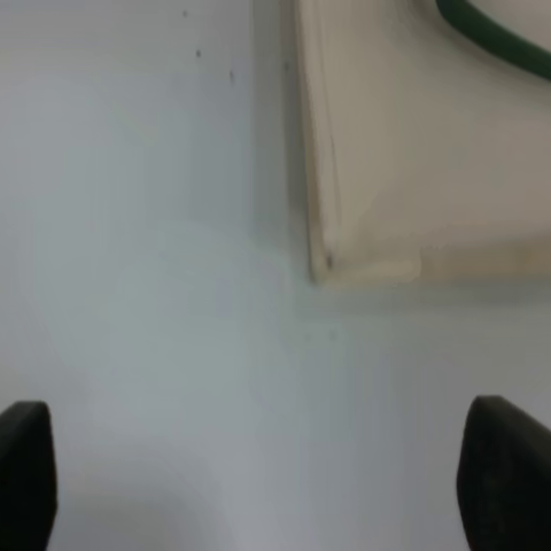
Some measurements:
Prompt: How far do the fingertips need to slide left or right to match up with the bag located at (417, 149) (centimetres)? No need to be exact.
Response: 9 cm right, more or less.

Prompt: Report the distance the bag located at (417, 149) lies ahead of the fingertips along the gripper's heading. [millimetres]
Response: Close to 252 mm.

